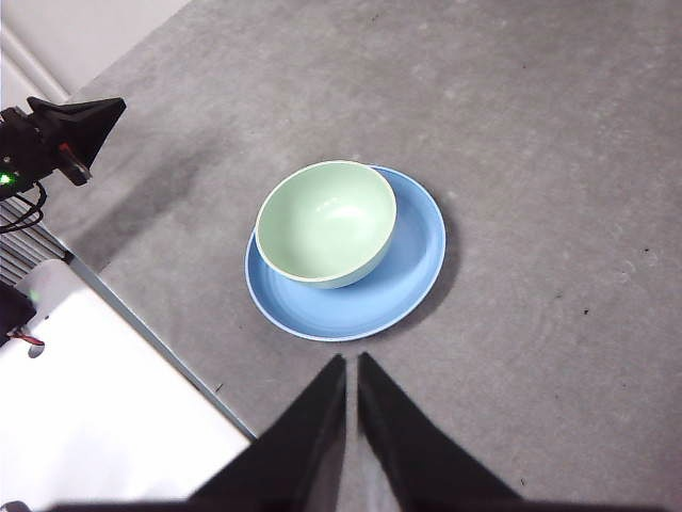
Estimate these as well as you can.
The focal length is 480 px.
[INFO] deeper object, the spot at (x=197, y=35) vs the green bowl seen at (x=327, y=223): the spot at (x=197, y=35)
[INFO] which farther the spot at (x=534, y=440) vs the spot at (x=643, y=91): the spot at (x=643, y=91)
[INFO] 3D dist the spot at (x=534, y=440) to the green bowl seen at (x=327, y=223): 269 mm
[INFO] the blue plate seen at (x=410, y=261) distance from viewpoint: 457 mm
